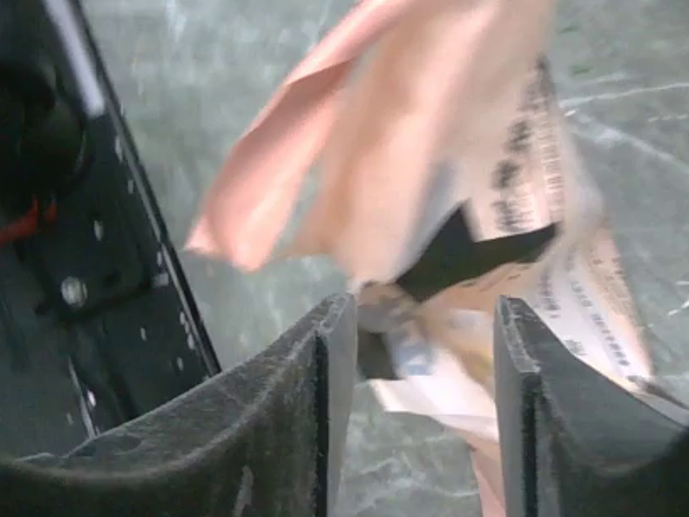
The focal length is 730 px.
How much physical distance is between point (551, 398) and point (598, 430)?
0.038 feet

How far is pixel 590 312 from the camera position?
298 millimetres

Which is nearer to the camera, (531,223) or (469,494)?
(531,223)

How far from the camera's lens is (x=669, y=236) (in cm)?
40.8

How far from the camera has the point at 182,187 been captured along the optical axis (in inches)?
17.24

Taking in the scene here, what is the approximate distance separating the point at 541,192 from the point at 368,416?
197 millimetres

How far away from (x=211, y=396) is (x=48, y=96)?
28.2 cm

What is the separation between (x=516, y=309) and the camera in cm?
13.3

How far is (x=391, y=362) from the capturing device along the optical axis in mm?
212

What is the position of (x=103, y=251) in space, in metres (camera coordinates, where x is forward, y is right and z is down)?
(0.419, -0.128, -0.004)

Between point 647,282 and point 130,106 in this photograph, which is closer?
point 647,282

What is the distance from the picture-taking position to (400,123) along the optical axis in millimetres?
176

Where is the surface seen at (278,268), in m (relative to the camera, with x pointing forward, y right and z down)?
(0.416, -0.035, 0.005)

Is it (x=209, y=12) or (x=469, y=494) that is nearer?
(x=469, y=494)

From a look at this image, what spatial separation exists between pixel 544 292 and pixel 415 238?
12.3cm

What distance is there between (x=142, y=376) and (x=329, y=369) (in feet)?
0.97

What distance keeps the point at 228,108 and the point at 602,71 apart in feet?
0.77

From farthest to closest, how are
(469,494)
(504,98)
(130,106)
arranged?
(130,106) > (469,494) > (504,98)

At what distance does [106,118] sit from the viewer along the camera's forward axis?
45.2 cm

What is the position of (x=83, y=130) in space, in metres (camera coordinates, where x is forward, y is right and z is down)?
(0.434, -0.145, -0.073)

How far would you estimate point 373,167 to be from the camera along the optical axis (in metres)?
0.18

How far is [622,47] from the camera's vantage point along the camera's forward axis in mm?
450

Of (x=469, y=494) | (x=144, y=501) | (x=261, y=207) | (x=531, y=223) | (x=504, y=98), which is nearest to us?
(x=144, y=501)
